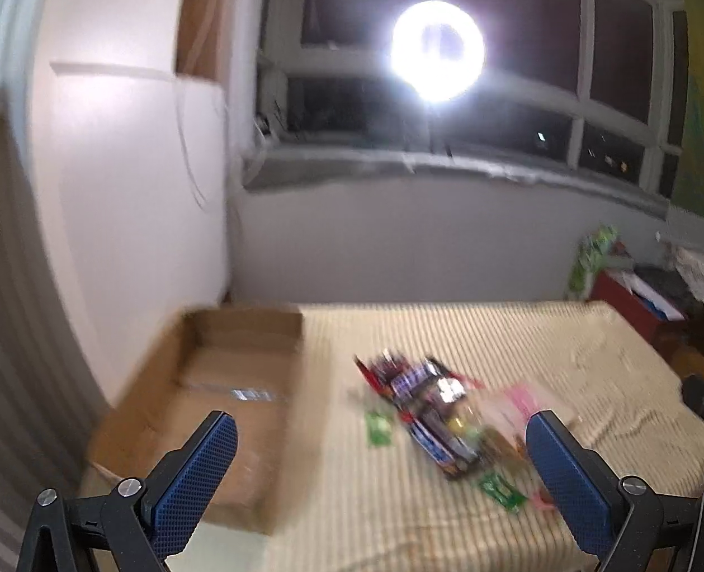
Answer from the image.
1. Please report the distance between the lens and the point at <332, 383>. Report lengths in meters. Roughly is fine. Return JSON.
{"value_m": 0.40}
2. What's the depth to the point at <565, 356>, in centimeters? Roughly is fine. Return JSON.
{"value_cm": 44}
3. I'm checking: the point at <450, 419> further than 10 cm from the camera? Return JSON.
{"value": true}
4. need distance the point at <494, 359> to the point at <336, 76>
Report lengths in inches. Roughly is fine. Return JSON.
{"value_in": 57}
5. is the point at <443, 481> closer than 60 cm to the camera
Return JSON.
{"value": true}
